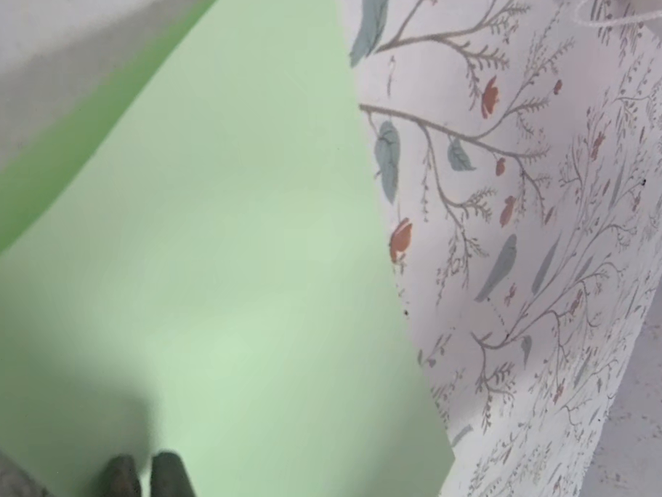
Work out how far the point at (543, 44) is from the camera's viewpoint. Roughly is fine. roughly 20 cm
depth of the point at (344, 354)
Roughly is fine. roughly 15 cm
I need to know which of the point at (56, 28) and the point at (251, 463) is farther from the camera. the point at (251, 463)
